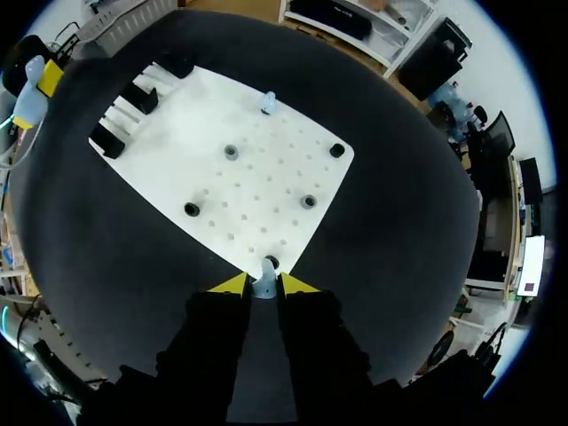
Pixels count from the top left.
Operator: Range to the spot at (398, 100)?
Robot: ~21.0 cm
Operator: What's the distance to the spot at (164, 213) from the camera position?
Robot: ~15.5 cm
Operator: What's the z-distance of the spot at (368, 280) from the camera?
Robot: ~17.3 cm
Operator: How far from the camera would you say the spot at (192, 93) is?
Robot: ~17.0 cm
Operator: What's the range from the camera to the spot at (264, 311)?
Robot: ~15.9 cm
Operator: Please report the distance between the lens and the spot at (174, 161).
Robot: ~16.1 cm
